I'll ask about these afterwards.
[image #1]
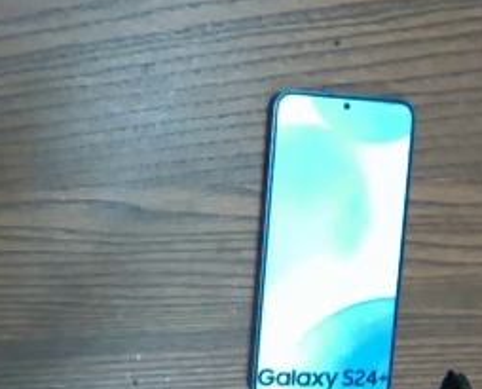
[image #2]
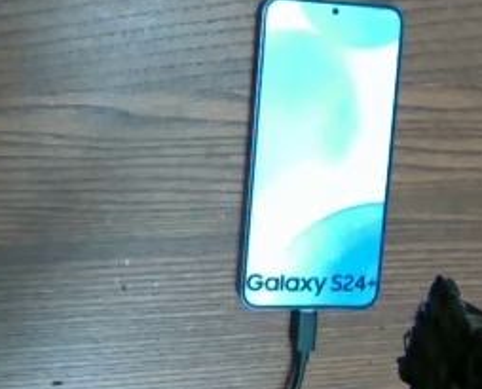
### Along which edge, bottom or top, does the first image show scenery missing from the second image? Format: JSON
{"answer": "top"}

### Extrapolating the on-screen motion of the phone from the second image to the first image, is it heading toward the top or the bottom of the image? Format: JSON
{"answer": "the bottom"}

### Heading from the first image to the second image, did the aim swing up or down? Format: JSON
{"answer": "down"}

